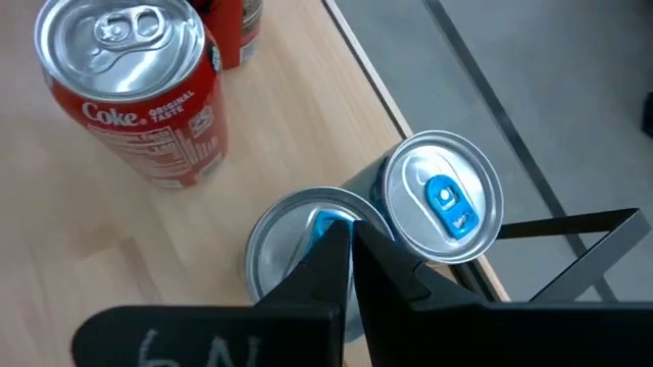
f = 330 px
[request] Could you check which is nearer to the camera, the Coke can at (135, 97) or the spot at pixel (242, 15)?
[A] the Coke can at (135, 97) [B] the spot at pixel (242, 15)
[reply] [A]
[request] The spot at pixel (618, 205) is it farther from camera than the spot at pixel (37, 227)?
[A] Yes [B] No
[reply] [A]
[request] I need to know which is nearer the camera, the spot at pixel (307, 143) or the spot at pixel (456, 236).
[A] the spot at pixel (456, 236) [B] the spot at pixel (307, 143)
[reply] [A]
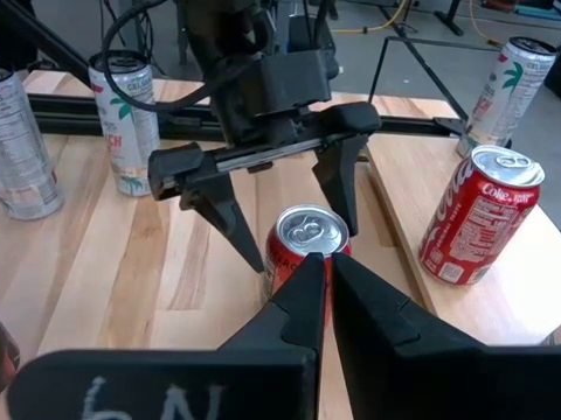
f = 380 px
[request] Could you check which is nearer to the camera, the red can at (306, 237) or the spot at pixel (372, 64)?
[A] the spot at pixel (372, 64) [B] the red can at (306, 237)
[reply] [B]
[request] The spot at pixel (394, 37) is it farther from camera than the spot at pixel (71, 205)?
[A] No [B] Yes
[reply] [B]
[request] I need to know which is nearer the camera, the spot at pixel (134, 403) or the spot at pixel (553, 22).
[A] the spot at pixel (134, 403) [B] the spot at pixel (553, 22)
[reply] [A]
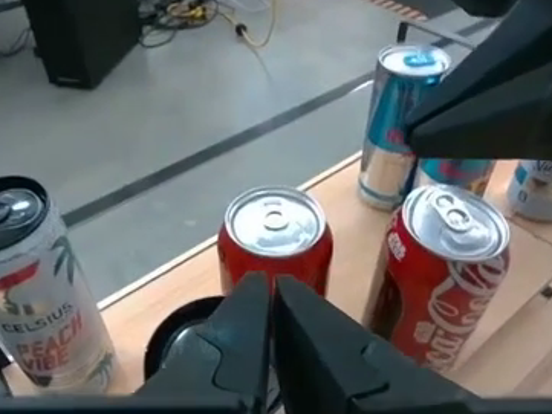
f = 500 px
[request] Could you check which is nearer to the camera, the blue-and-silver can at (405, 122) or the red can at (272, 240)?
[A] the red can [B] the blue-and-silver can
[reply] [B]
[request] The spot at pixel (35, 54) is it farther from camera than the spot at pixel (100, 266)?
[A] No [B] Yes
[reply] [B]
